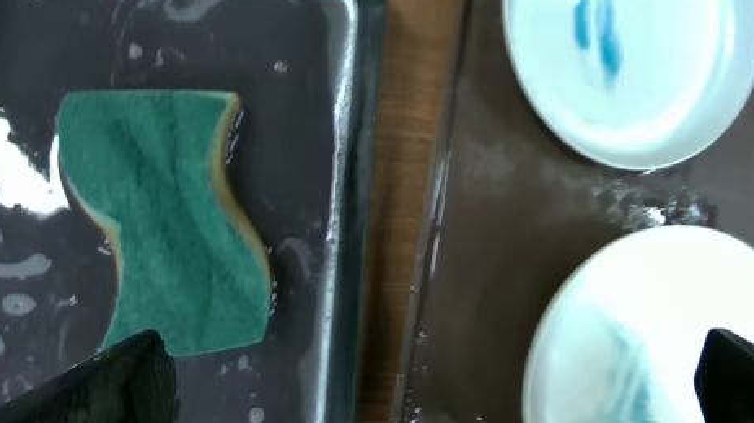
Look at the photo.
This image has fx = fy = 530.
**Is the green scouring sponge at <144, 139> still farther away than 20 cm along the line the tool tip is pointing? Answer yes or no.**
No

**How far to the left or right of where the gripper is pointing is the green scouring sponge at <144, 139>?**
0.125 m left

